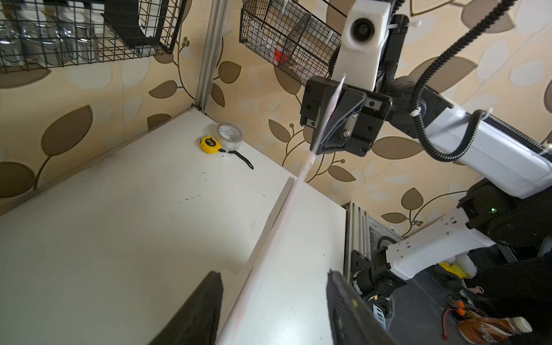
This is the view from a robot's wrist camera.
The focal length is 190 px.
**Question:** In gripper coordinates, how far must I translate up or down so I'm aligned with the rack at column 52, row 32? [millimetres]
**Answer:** 115 mm up

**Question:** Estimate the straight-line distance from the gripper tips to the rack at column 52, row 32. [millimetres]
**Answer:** about 270 mm

